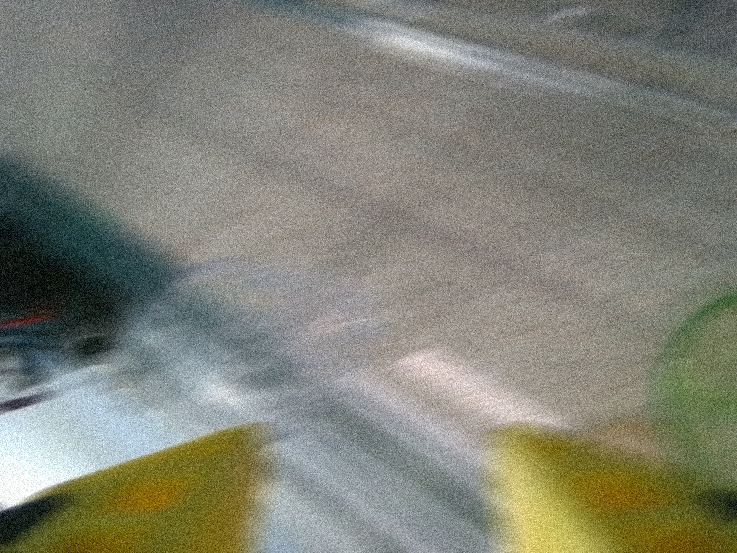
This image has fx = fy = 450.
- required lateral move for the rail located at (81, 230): left
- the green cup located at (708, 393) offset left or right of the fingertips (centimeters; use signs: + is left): -14.5
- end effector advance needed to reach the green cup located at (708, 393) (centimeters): 8.4
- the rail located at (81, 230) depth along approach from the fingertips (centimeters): 27.9
